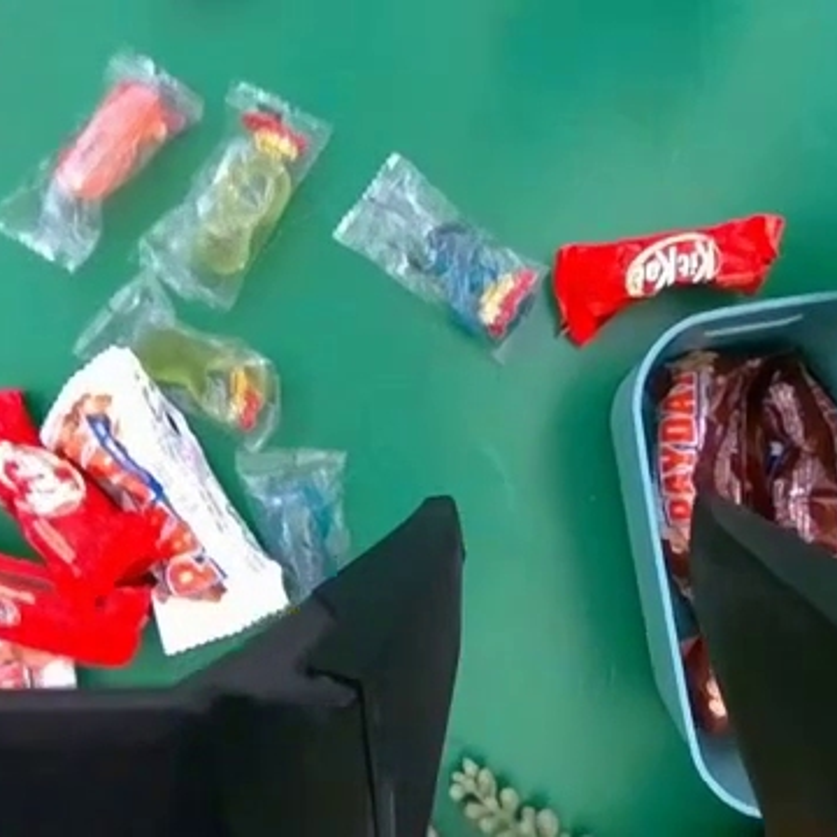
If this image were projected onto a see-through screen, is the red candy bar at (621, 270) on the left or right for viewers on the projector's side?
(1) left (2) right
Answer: (2)
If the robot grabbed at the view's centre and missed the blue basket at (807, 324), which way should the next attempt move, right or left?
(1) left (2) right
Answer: (2)
